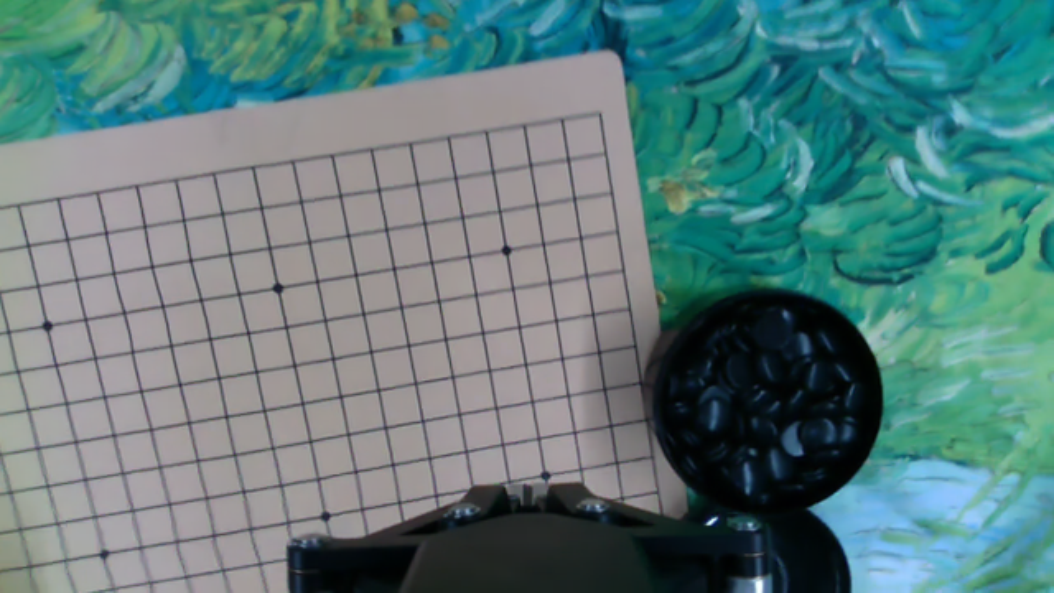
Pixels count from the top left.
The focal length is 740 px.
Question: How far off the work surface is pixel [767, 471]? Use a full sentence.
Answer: Measured up from the work surface, pixel [767, 471] is at 0.034 m.

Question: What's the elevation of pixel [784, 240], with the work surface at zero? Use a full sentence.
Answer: Measured up from the work surface, pixel [784, 240] is at 0.000 m.

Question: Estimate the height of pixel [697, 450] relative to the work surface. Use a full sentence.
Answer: Measured up from the work surface, pixel [697, 450] is at 0.034 m.

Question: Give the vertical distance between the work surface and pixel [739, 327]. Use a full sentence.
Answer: Measured up from the work surface, pixel [739, 327] is at 0.030 m.

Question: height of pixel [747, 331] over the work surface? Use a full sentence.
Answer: Relative to the work surface, the height of pixel [747, 331] is 0.031 m.

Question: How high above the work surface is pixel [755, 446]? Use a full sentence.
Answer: Measured up from the work surface, pixel [755, 446] is at 0.034 m.

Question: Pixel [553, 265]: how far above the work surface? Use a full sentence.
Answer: Relative to the work surface, the height of pixel [553, 265] is 0.000 m.

